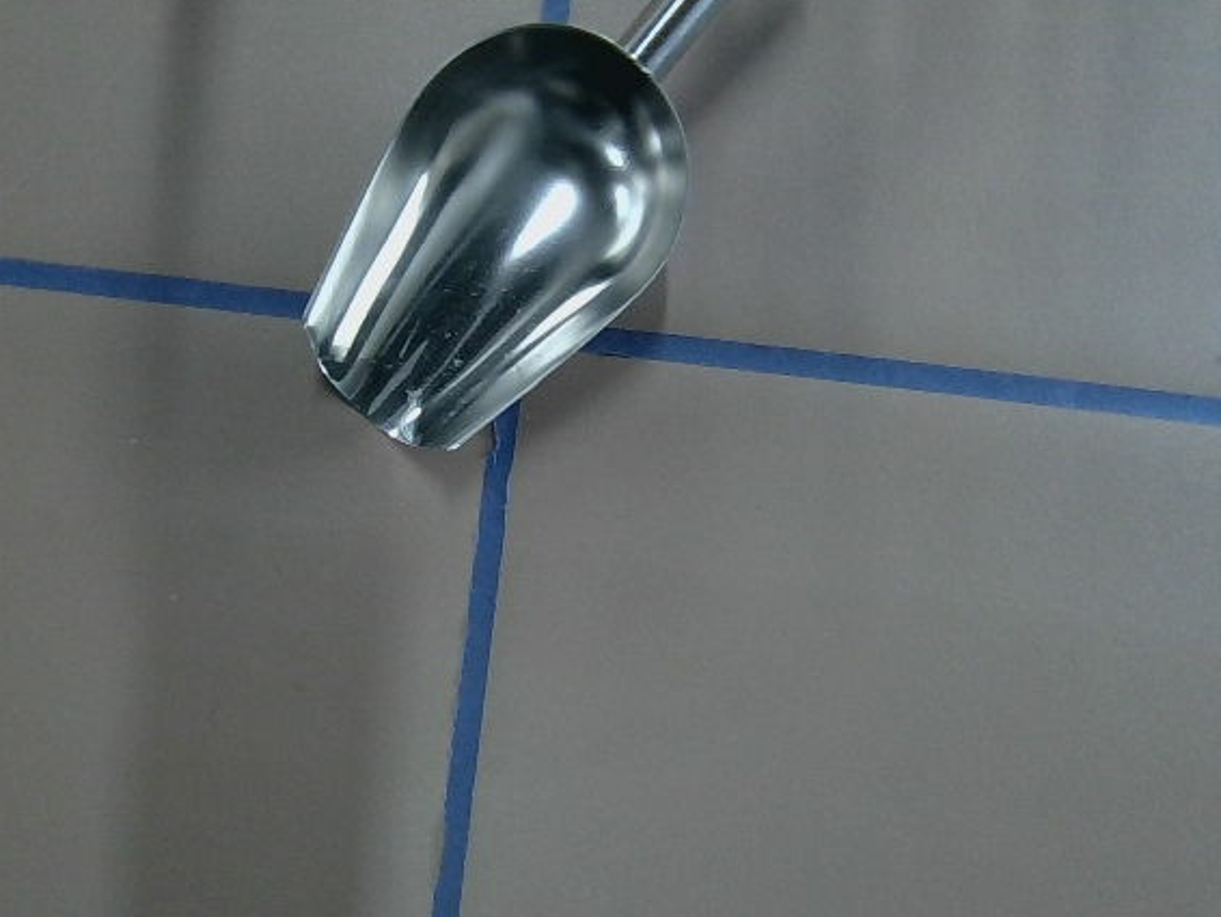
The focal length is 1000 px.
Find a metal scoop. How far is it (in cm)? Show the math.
Position in the image: (518, 214)
Endpoints: (406, 118), (666, 252)
Apparent span = sqrt((666 - 406)^2 + (252 - 118)^2) = 292 px
Real span: about 9.5 cm
Distance = focal length * real span / apparent span = 1000 * 9.5 / 292 = 32.5 cm
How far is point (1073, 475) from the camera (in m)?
0.36
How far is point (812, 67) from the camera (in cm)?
35.8
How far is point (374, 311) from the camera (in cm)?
34.1
